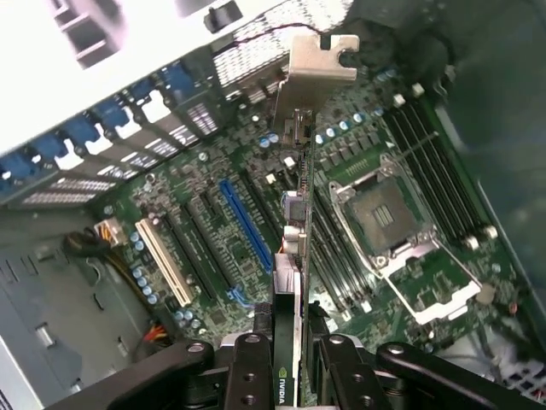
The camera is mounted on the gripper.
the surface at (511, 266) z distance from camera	0.32 m.
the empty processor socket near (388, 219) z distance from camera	0.32 m.
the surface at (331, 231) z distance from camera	0.31 m.
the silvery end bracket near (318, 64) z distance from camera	0.11 m.
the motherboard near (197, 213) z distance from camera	0.31 m.
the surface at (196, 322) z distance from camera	0.31 m.
